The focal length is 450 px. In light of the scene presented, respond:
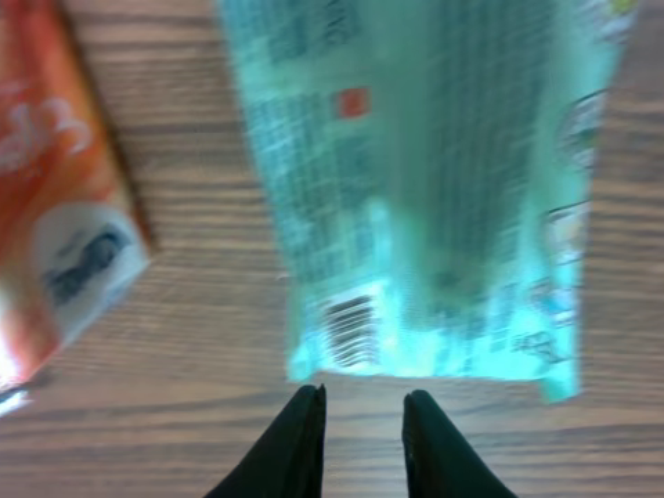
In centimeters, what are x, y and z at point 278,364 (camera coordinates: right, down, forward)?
(-1.7, 3.7, 14.7)

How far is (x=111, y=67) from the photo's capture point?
0.110 metres

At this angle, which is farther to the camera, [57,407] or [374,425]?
[57,407]

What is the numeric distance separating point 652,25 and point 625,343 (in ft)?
0.271

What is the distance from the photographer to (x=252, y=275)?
0.434 ft

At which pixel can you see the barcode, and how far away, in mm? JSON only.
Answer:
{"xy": [352, 325], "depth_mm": 109}

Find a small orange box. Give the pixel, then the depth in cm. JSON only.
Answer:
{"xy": [26, 208], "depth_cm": 9.5}

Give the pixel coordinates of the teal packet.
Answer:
(441,208)

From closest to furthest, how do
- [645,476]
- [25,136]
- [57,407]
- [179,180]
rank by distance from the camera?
[25,136] → [179,180] → [645,476] → [57,407]

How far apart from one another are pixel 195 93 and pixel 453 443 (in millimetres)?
94

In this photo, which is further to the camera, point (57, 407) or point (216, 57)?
point (57, 407)

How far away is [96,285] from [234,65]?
6.3cm

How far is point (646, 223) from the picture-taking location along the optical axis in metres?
0.103

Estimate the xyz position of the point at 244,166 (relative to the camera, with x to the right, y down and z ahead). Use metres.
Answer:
(-0.022, -0.021, 0.116)

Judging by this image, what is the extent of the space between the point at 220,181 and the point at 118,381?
92mm

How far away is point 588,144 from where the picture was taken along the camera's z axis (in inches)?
3.72

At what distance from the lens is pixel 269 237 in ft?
0.409

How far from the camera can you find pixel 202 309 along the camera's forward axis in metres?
0.142

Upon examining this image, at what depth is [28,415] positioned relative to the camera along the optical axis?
0.605 ft

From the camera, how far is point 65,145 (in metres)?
0.105
